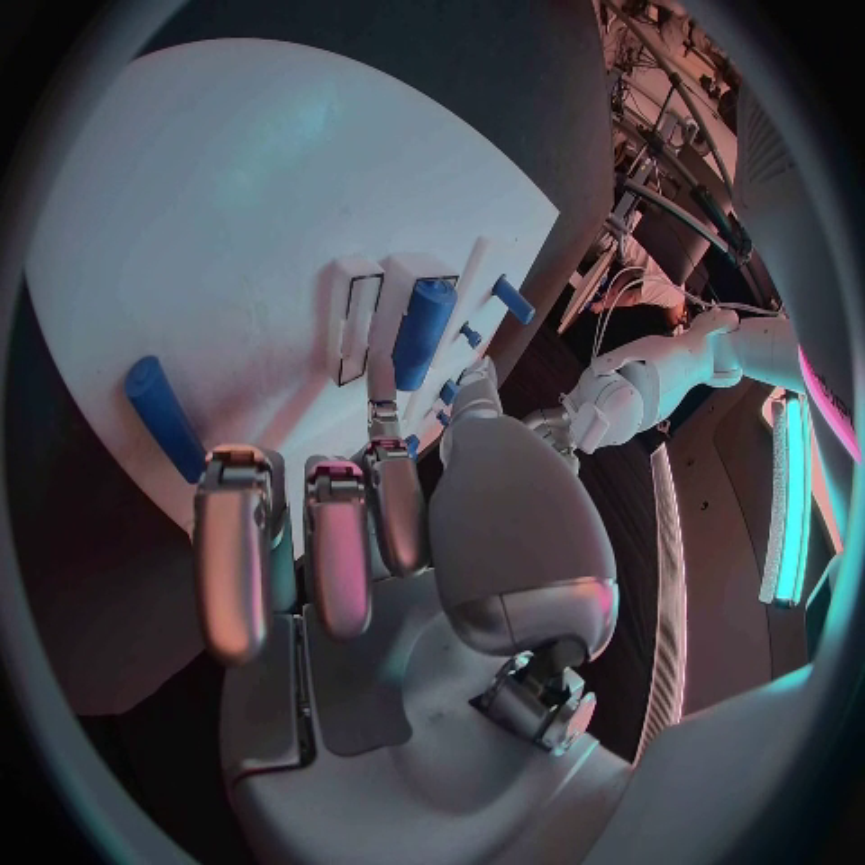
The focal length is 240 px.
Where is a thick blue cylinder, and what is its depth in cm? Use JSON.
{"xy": [431, 305], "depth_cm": 11.9}
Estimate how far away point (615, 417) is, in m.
0.27
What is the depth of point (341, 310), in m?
0.10
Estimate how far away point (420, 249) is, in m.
0.13
